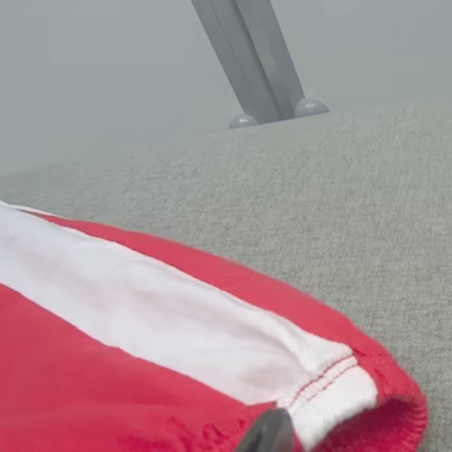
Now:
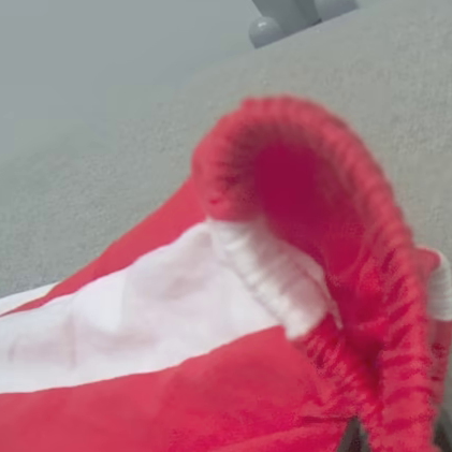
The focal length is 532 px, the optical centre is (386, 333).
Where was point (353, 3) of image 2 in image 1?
[327, 111]
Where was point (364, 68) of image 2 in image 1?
[329, 153]
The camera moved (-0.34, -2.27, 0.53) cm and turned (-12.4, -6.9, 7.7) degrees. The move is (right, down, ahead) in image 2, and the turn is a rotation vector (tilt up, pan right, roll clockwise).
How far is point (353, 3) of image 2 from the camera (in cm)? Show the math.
Same point in image 1: (327, 111)
Lens distortion: too large to triangulate
Estimated depth ≈ 52.0 cm
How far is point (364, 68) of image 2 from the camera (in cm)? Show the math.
Same point in image 1: (329, 153)
Lens distortion: small
Without the rotation = (329, 153) rotated by (12.4, 6.9, -7.7) degrees = (357, 21)
Parallax in y = 21 − 68 = -47 px
Pixels from centre = 21 − 333 = -312 px
Depth = (focal length × move down − pixels from centre × move ahead) / parallax = (532 × (-2.27) − (-312) × 0.53) / (-47) = (-1207.64 − (-165.36)) / (-47) = -1042.28 / (-47) = 22.2 cm
